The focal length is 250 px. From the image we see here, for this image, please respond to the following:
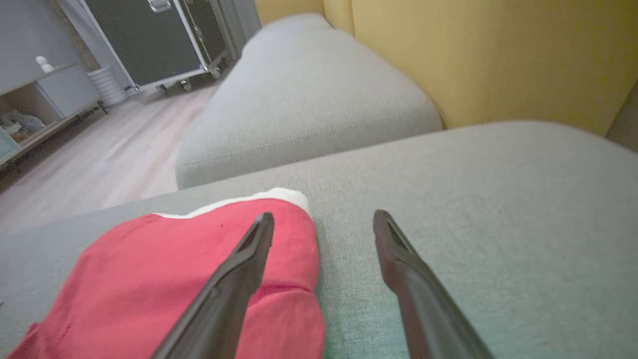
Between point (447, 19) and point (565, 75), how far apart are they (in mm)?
207

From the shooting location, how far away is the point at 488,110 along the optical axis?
411mm

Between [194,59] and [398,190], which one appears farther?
[194,59]

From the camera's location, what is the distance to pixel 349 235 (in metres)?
0.200

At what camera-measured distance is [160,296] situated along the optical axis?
13.7 centimetres

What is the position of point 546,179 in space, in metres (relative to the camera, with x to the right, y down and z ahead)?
(0.205, -0.018, 0.216)

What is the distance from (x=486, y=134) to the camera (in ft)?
0.995

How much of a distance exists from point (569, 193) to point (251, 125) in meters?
0.469

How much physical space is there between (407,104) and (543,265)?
1.233ft

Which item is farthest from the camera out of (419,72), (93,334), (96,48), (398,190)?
(96,48)

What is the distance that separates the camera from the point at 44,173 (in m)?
1.536

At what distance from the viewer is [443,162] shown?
261mm

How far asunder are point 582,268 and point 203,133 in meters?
0.575

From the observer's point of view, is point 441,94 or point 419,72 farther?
point 419,72

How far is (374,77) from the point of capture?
559 mm

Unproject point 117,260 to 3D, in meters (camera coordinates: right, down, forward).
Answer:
(-0.135, 0.041, 0.161)

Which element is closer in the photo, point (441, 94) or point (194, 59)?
point (441, 94)

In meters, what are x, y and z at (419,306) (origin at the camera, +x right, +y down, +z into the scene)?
(0.027, 0.029, 0.066)

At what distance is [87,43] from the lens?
246.8 cm

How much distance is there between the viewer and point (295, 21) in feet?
5.756

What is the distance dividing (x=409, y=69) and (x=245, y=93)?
16.15 inches

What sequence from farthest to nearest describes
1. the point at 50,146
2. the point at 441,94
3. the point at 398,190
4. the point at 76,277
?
the point at 50,146
the point at 441,94
the point at 398,190
the point at 76,277

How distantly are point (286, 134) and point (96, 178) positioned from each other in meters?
1.411
